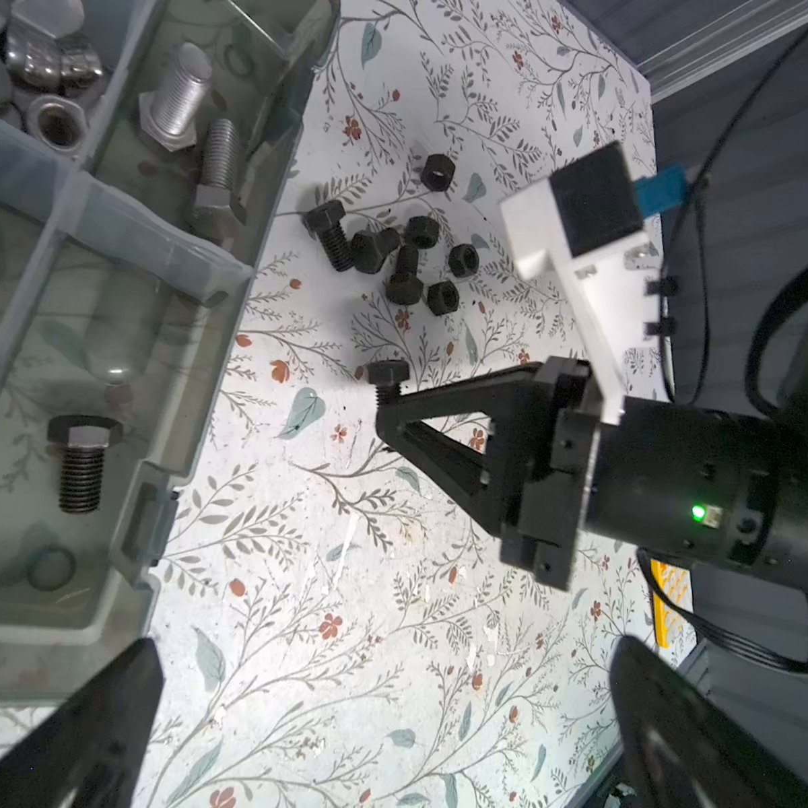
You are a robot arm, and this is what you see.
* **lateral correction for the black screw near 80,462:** Left
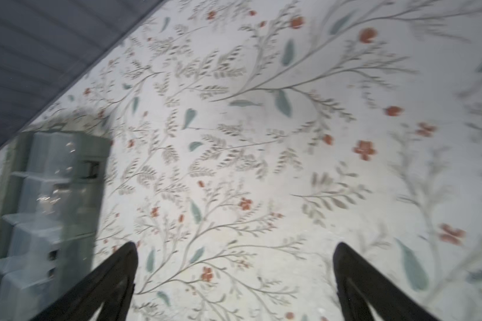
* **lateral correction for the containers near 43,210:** Left
